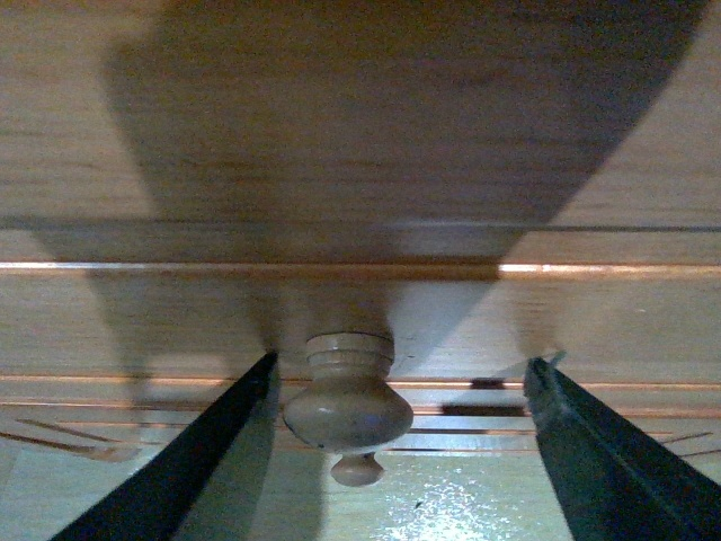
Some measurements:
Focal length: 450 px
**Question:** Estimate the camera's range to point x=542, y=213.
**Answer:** 56 mm

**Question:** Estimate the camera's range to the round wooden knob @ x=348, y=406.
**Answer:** 82 mm

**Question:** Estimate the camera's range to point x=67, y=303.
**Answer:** 75 mm

